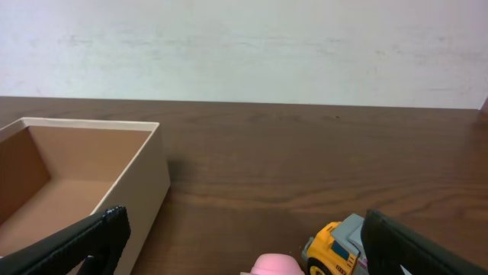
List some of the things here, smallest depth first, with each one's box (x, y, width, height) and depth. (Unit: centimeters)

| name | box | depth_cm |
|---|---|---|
| yellow toy truck | [302, 214, 66, 61] | 21.1 |
| beige open box | [0, 118, 170, 156] | 36.0 |

